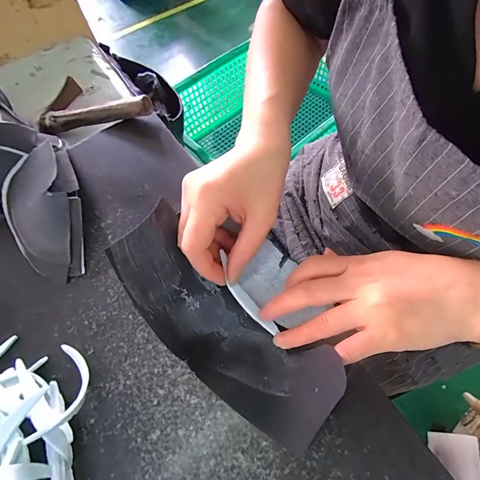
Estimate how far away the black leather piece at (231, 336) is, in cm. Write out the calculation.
Edges: (118, 239), (326, 421)
Real span ≈ 20.5 cm
Span in the image = √((326 - 118)² + (421 - 239)²) = 276 px
Focal length ≈ 300 px
Distance from the camera = focal length · real span / span in the image = 300 · 20.5 / 276 = 22.3 cm
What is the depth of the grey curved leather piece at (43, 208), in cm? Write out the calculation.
Edges: (36, 132), (46, 277)
Real span ≈ 14.1 cm
Span in the image = √((46 - 36)² + (277 - 132)²) = 145 px
Distance from the camera = focal length · real span / span in the image = 300 · 14.1 / 145 = 29.2 cm
